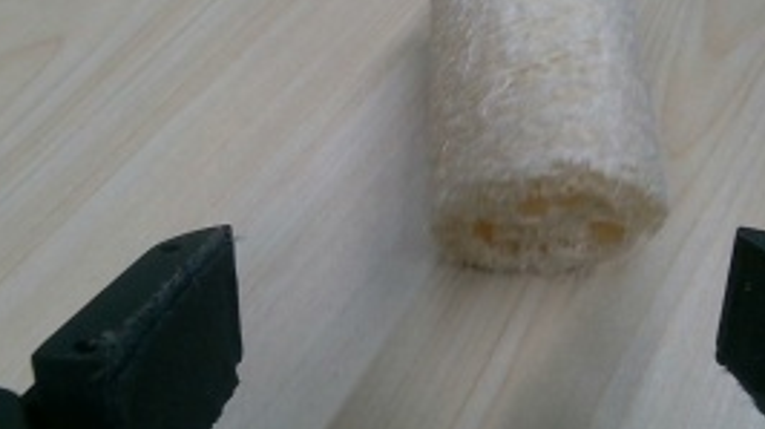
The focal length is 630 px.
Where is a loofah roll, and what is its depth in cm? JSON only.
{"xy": [544, 79], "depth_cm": 11.7}
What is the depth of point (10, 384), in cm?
13.1
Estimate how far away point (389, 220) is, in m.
0.154
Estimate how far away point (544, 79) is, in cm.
11.7
